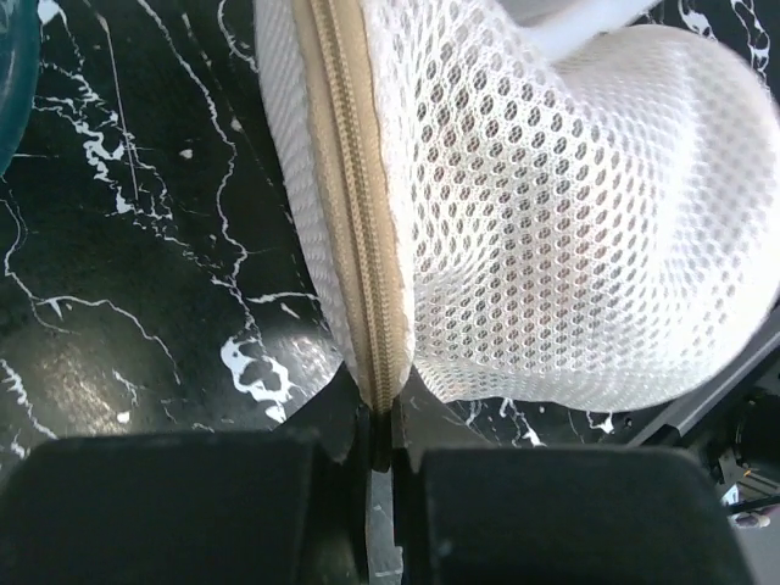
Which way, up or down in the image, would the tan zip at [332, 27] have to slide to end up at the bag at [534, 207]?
down
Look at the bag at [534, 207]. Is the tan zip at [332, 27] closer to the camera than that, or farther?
closer
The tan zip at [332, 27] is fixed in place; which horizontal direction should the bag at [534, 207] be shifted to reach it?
left
